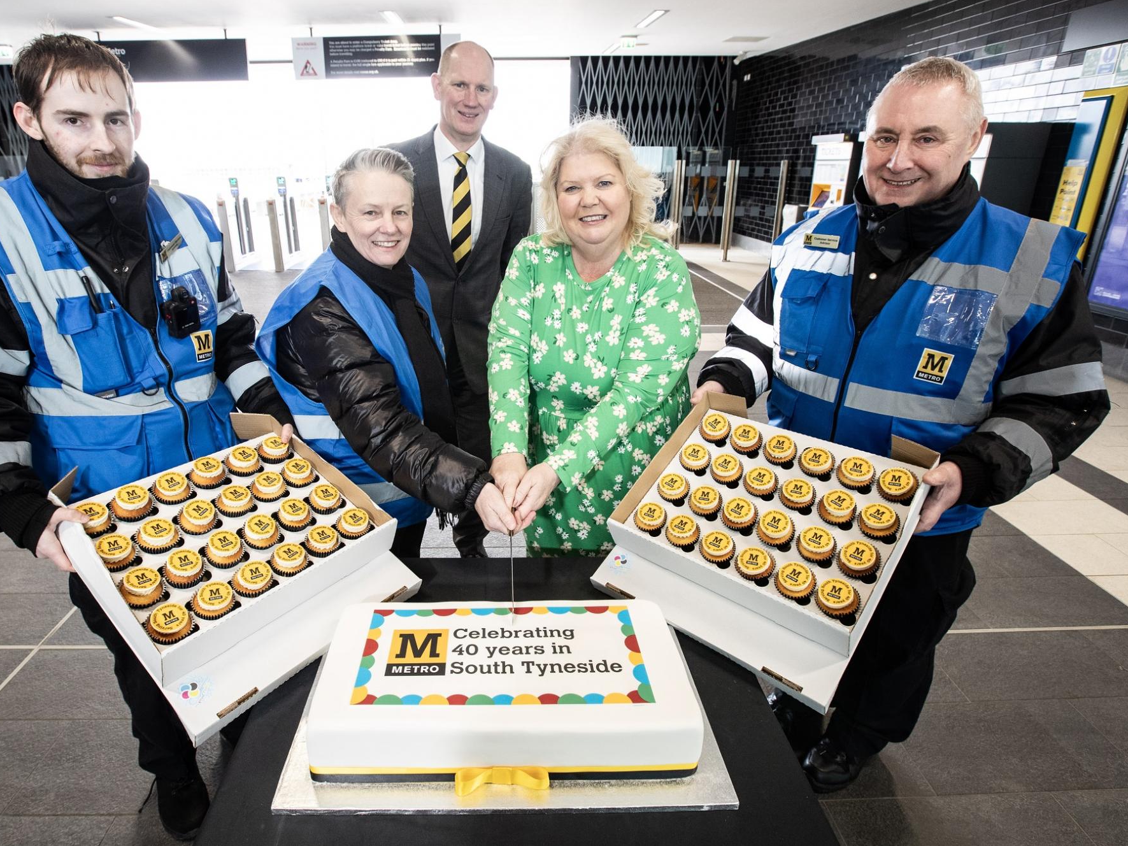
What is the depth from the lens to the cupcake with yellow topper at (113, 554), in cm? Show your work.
Edge pixels: (95, 548), (135, 548)
Physical size across the line of sight ≈ 6.2 cm
Size in the image = 135 - 95 = 40 px
Focal length ≈ 640 px
Distance = focal length · physical size / size in the image = 640 · 6.2 / 40 = 99.2 cm
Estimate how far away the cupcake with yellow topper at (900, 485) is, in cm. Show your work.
Edge pixels: (877, 485), (918, 485)
Physical size across the line of sight ≈ 6.7 cm
Size in the image = 918 - 877 = 41 px
Distance = focal length · physical size / size in the image = 640 · 6.7 / 41 = 104.6 cm
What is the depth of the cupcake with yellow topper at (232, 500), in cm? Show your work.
Edge pixels: (215, 501), (254, 501)
Physical size across the line of sight ≈ 6.9 cm
Size in the image = 254 - 215 = 39 px
Distance = focal length · physical size / size in the image = 640 · 6.9 / 39 = 113.2 cm
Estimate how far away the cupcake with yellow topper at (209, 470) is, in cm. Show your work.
Edge pixels: (188, 473), (226, 473)
Physical size across the line of sight ≈ 6.9 cm
Size in the image = 226 - 188 = 38 px
Distance = focal length · physical size / size in the image = 640 · 6.9 / 38 = 116.2 cm
